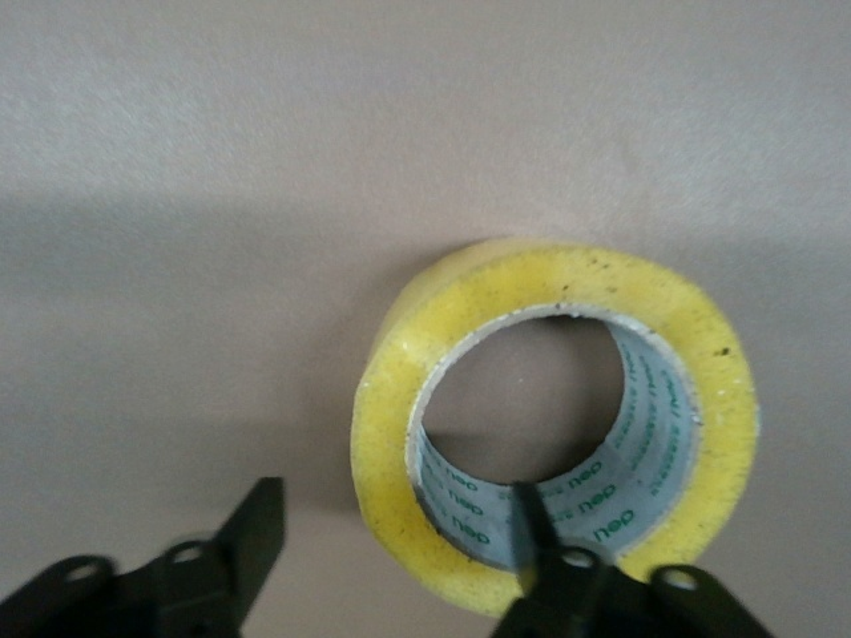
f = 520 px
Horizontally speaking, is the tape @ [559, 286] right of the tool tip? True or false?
True.
